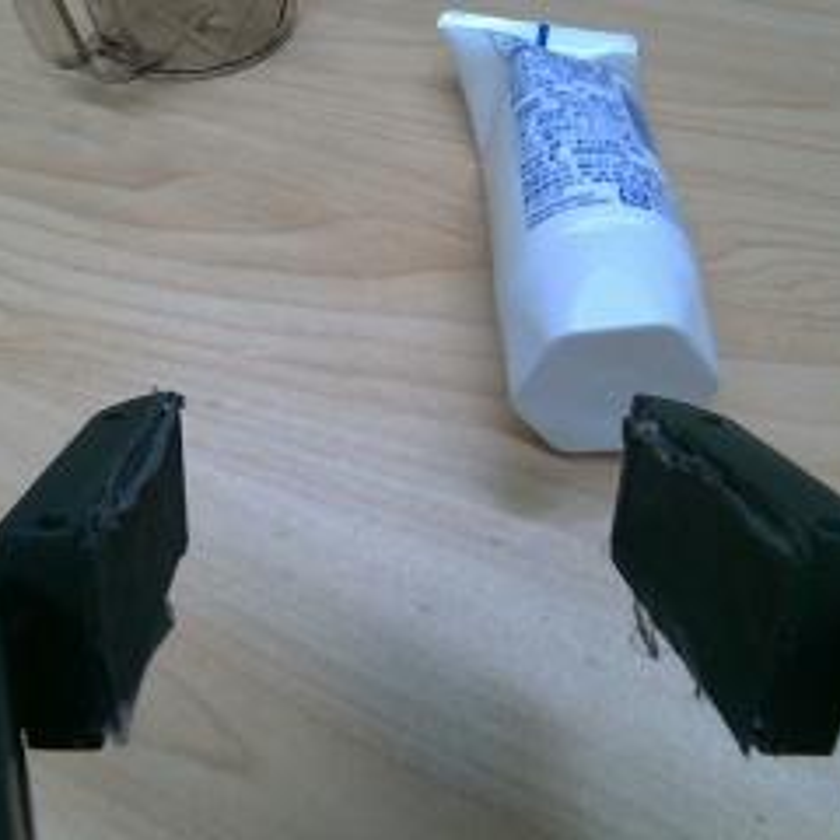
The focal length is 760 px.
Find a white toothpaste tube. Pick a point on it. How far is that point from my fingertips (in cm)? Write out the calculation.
Where the fingertips would meet: at (397, 478), depth ≈ 11.2 cm
White toothpaste tube: at (586, 225), depth ≈ 14.1 cm
Ahead = object depth - fingertip depth = 14.1 - 11.2 = 2.9 cm
Right of the fingertips ≈ 3.7 cm
Down from the fingertips ≈ -4.5 cm
Straight-line distance = √(ahead² + right² + down²) = √(2.9² + 3.7² + (-4.5)²) = 6.5 cm
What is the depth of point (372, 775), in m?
0.125
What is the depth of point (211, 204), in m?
0.213
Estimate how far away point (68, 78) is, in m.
0.259
